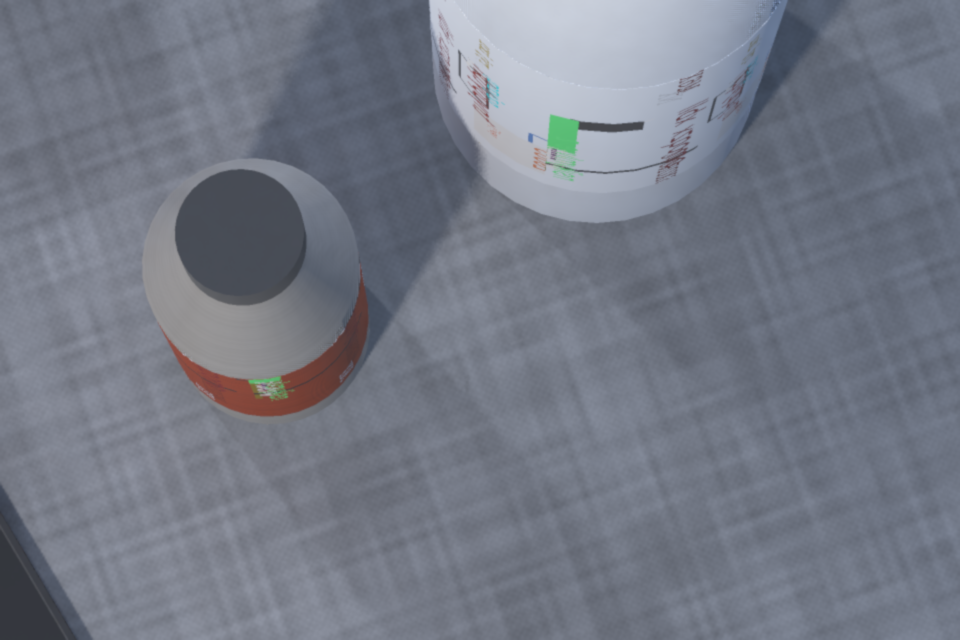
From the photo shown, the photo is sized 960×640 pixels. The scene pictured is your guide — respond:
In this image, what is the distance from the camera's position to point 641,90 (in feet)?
2.65

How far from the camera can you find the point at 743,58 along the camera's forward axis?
824 mm

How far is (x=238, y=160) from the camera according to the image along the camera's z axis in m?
0.86

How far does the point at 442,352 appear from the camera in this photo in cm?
95.1

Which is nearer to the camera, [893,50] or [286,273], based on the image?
[286,273]

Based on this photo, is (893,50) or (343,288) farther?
(893,50)

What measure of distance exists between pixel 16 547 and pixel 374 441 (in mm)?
99

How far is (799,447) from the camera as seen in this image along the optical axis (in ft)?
3.11

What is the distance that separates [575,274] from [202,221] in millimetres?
160

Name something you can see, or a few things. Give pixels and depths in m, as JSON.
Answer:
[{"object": "bottle", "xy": [258, 289], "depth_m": 0.820}]

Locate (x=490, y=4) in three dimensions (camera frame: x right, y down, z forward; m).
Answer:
(0.002, -0.069, 0.774)

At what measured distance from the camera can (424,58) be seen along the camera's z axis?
3.165 feet

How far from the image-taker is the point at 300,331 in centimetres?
85.0

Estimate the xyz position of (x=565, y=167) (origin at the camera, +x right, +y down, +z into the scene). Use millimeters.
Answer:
(22, -38, 892)

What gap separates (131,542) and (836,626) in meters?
0.19

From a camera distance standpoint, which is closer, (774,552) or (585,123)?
(585,123)

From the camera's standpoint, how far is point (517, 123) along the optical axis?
86.5 cm

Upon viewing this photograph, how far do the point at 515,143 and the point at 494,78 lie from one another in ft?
0.18
